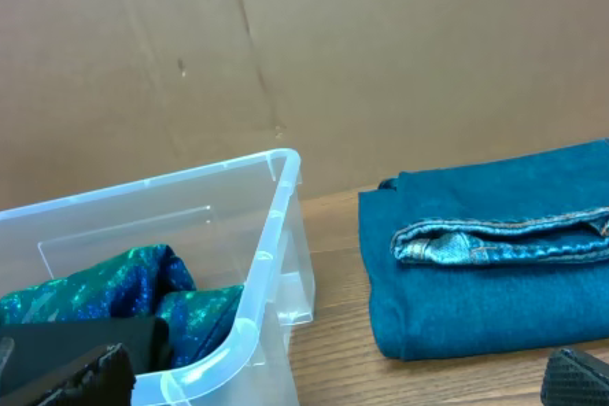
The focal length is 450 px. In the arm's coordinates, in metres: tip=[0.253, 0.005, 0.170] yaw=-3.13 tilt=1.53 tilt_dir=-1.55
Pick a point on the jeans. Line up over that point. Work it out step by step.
Jeans: at (495, 221)
Where the gripper would land: below the picture
Offset right in the picture ≈ 0.101 m
Offset up in the picture ≈ 0.248 m
Picture right, in the arm's axes = (cos(yaw), sin(yaw)) = (cos(-3.13), sin(-3.13)) = (-1.000, -0.012)
Picture up, in the arm's axes = (-sin(yaw), cos(yaw)) = (0.012, -1.000)
Move = offset right · picture right + offset up · picture up = 0.101 · (-1.000, -0.012) + 0.248 · (0.012, -1.000) = (-0.098, -0.249) m
New position = tip + move = (0.253, 0.005) + (-0.098, -0.249) = (0.155, -0.244) m
Distance to move = √((-0.098)² + (-0.249)²) = 0.268 m
Lined up already (within 0.02 m)? 0.268 ≥ 0.02, so no
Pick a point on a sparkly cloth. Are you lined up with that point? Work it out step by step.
Sparkly cloth: at (139, 284)
Where the gripper would land: below the picture
Offset right in the picture ≈ -0.202 m
Offset up in the picture ≈ 0.239 m
Picture right, in the arm's axes = (cos(yaw), sin(yaw)) = (cos(-3.13), sin(-3.13)) = (-1.000, -0.012)
Picture up, in the arm's axes = (-sin(yaw), cos(yaw)) = (0.012, -1.000)
Move = offset right · picture right + offset up · picture up = -0.202 · (-1.000, -0.012) + 0.239 · (0.012, -1.000) = (0.205, -0.237) m
New position = tip + move = (0.253, 0.005) + (0.205, -0.237) = (0.458, -0.232) m
Distance to move = √(0.205² + (-0.237)²) = 0.313 m
Lined up (within 0.02 m)? 0.313 ≥ 0.02, so no
